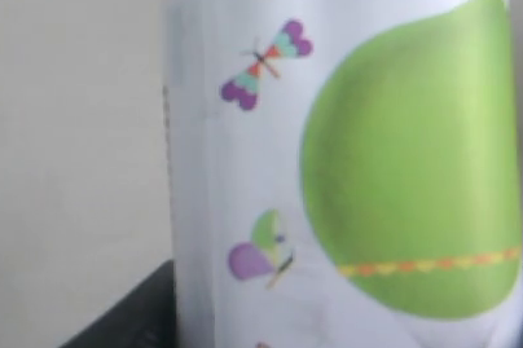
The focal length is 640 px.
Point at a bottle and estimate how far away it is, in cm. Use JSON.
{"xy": [339, 83], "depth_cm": 9.3}
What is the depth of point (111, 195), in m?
0.258
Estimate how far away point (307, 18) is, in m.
0.093
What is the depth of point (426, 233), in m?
0.092
